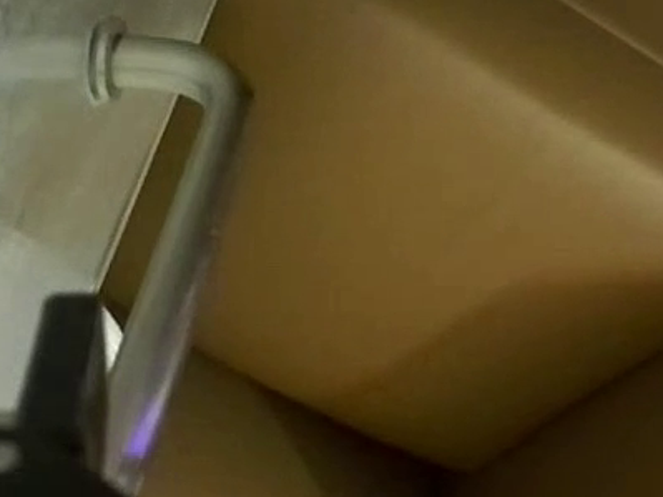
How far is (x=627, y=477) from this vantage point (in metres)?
1.02

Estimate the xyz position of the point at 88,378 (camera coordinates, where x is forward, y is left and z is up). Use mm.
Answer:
(132, 27, -14)

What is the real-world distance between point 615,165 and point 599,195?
0.092 ft

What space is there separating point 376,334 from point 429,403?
100mm

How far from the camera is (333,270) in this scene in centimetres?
103.3

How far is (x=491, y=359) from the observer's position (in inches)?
42.57

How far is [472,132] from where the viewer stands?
35.87 inches

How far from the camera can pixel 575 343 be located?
1048 mm

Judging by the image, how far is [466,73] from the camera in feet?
2.89

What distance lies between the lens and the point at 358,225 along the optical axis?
3.252 ft

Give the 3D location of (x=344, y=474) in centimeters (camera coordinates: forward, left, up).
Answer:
(120.8, -1.1, -22.2)

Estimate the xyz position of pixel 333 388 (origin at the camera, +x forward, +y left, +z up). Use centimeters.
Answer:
(114.2, 0.1, -13.0)

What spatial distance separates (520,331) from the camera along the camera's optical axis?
1.05m

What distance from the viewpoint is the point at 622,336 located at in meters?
1.04
